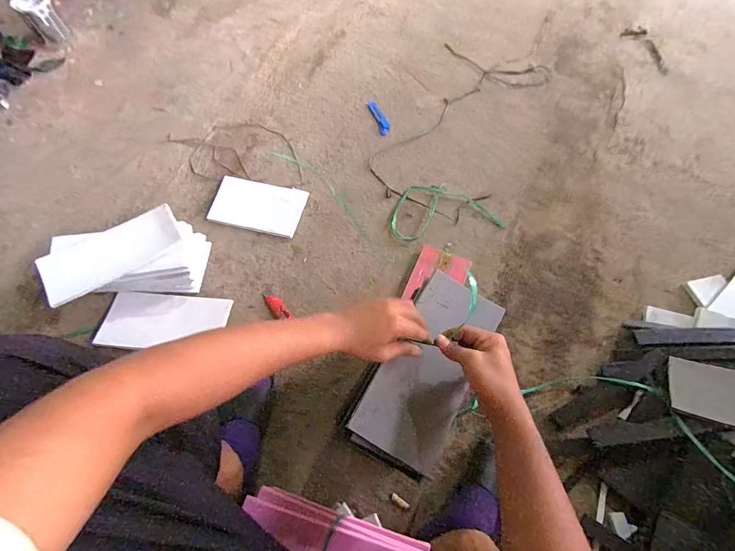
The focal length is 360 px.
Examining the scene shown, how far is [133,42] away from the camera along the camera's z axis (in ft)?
3.794

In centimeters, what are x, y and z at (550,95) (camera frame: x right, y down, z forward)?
(54.9, -53.7, 108.8)

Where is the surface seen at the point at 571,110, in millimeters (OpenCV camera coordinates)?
(598, -484, 1068)

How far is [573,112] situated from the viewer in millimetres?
1066

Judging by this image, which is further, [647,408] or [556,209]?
[556,209]

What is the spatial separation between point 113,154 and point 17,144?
26.6cm

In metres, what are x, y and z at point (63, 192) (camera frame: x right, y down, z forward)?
(-0.806, -0.221, 0.964)

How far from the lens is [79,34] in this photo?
114.5cm

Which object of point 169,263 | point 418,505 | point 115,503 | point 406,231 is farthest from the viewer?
point 406,231

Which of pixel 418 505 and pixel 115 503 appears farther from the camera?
pixel 418 505

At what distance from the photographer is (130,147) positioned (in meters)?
1.031

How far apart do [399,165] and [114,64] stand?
3.087 ft

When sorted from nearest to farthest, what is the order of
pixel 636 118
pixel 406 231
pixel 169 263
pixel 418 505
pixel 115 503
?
pixel 115 503
pixel 418 505
pixel 169 263
pixel 406 231
pixel 636 118

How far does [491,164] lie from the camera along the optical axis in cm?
102.0

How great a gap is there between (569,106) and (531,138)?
0.543 ft

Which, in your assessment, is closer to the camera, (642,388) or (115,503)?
(115,503)

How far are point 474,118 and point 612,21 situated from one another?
0.638m

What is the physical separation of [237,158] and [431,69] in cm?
65.5

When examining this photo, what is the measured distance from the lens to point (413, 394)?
53.8 cm

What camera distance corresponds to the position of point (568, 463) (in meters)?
0.726

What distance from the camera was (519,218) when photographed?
0.948 metres

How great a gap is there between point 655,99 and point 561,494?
1.210 m

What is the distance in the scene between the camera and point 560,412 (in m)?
0.763
